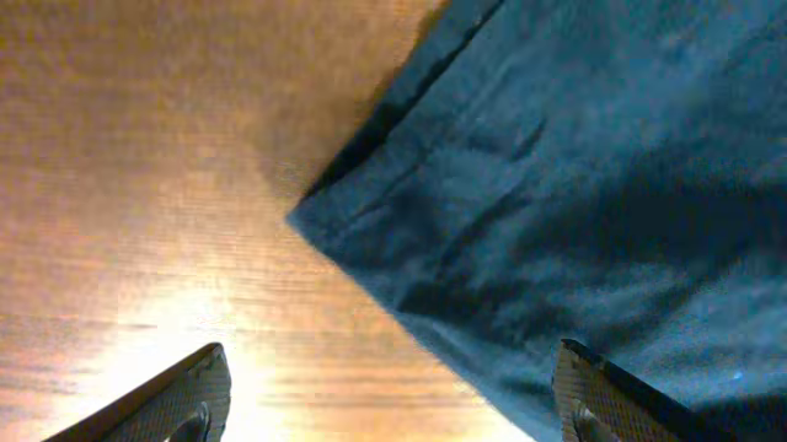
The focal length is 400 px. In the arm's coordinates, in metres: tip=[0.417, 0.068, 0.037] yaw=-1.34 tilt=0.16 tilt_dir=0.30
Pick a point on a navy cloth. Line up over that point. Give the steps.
Navy cloth: pixel (545, 206)
Spot straight below the gripper: (393, 281)
Gap right in the picture: about 0.050 m
Gap up in the picture: about 0.026 m
Picture right, in the arm's axes = (cos(yaw), sin(yaw)) = (cos(-1.34), sin(-1.34)) = (0.229, -0.973)
Picture up, in the arm's axes = (-sin(yaw), cos(yaw)) = (0.973, 0.229)
Move = gap right * picture right + gap up * picture up = 0.050 * (0.229, -0.973) + 0.026 * (0.973, 0.229) = (0.037, -0.043) m
Target = tip + move = (0.417, 0.068) + (0.037, -0.043) = (0.454, 0.025) m
Distance to move = sqrt(0.037^2 + (-0.043)^2) = 0.057 m
Already lined up (within 0.02 m)? 0.057 >= 0.02, so no
